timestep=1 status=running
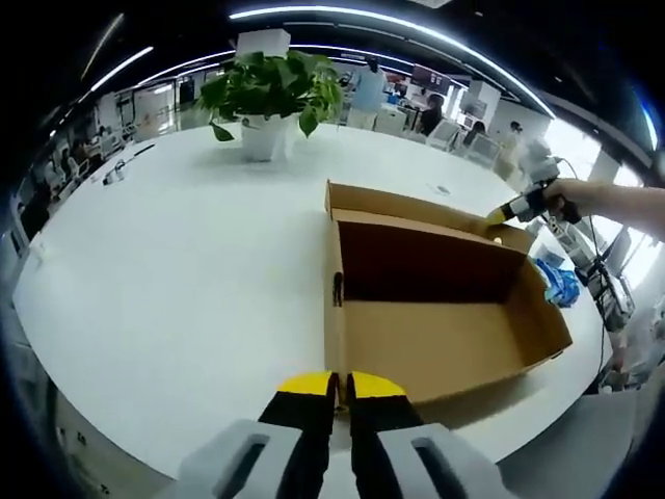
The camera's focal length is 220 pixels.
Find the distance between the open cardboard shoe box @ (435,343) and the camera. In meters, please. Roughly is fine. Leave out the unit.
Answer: 0.21
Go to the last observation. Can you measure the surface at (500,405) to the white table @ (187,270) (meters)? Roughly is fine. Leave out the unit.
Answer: 0.43
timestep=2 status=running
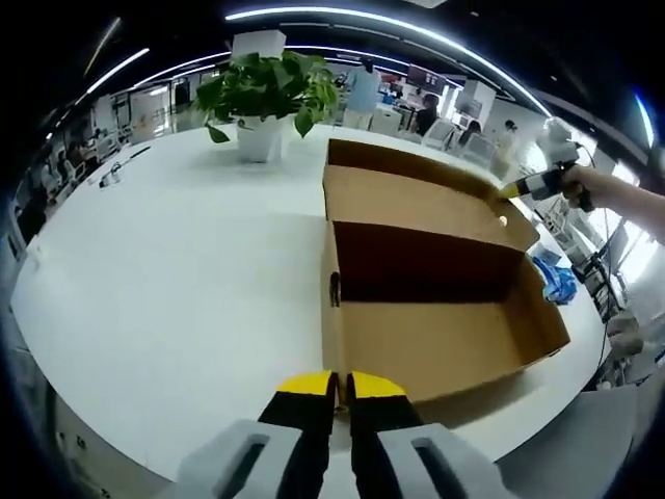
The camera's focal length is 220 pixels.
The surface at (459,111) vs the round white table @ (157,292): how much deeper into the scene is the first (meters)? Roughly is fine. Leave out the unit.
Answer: 2.27
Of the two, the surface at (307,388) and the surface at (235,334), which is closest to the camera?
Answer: surface at (307,388)
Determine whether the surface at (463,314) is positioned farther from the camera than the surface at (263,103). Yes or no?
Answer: no
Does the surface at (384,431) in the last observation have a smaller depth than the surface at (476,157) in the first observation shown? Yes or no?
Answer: yes
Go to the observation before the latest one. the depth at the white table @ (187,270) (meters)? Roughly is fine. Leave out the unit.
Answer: 0.24
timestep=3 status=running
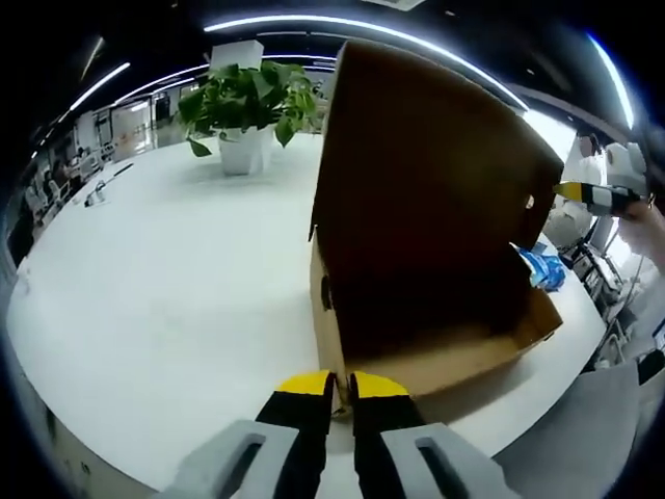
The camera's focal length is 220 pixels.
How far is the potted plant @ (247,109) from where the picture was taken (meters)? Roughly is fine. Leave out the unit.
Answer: 0.32
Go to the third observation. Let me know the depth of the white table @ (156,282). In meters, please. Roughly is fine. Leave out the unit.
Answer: 0.22
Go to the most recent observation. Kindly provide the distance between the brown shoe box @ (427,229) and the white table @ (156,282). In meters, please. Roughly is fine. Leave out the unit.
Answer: 0.35
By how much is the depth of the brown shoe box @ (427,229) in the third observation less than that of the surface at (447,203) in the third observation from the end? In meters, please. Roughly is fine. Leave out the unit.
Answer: 0.27
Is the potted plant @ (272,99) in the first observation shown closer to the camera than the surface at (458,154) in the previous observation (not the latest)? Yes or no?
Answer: yes
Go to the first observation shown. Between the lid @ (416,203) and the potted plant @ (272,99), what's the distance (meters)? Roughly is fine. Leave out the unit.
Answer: 0.35
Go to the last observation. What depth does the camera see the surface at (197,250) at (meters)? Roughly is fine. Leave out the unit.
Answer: 0.27
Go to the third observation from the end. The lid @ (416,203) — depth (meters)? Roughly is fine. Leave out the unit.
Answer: 0.35
